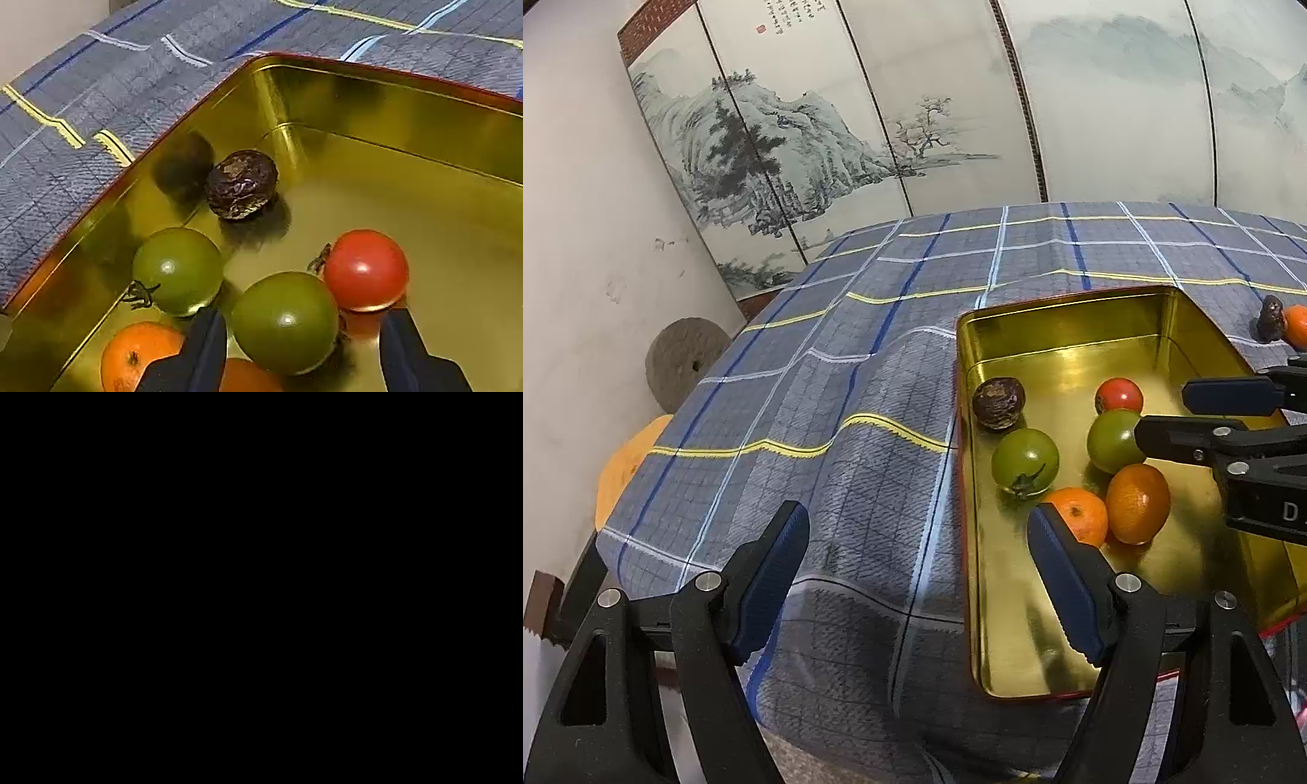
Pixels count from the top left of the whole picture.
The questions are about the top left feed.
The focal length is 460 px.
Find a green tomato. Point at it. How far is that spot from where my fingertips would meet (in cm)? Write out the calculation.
Where the fingertips would meet: pixel (304, 329), depth ≈ 12.9 cm
Green tomato: pixel (286, 322), depth ≈ 14.3 cm
Forward = object depth − fingertip depth = 14.3 − 12.9 = 1.4 cm
Right of the fingertips ≈ -0.6 cm
Down from the fingertips ≈ 0.1 cm
Straight-line distance = √(forward² + right² + down²) = √(1.4² + (-0.6)² + 0.1²) = 1.5 cm
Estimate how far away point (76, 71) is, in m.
0.39
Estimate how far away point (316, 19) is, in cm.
34.9
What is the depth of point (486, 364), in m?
0.15
